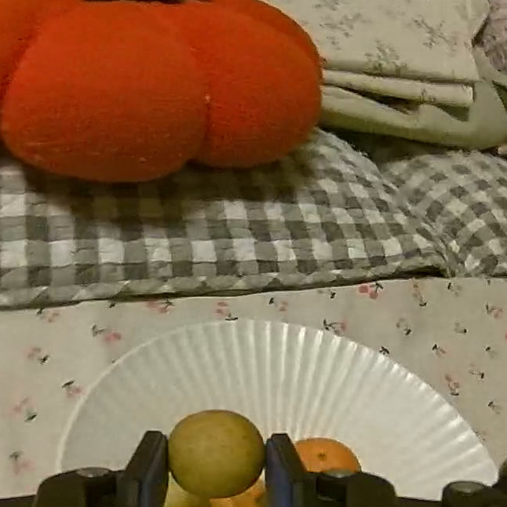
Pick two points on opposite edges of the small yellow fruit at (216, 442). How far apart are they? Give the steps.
Physical span ≈ 2.2 cm
Opposite edges: (216, 410), (216, 497)
Apparent span = 497 - 410 = 87 px
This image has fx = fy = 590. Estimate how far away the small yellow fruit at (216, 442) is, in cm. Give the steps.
Distance from the camera = focal length · physical span / apparent span = 590 · 2.2 / 87 = 14.9 cm
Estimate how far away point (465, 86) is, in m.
0.551
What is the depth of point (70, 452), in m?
0.237
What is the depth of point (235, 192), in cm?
42.4
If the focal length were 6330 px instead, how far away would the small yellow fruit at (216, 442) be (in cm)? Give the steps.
Distance from the camera = focal length · physical span / apparent span = 6330 · 2.2 / 87 = 160.1 cm
